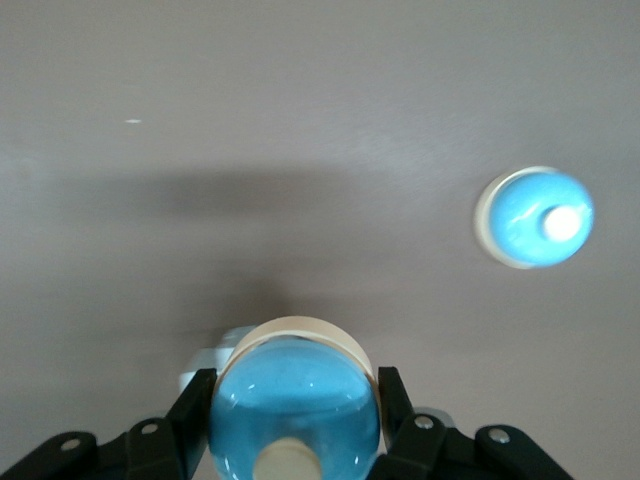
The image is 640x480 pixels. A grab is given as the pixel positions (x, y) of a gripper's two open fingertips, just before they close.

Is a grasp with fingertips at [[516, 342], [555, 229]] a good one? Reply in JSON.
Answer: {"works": false, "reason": "finger_hits_object"}

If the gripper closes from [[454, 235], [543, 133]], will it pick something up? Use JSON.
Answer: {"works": false, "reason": "slips"}

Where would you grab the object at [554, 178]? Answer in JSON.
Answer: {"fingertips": [[509, 279], [543, 154]]}

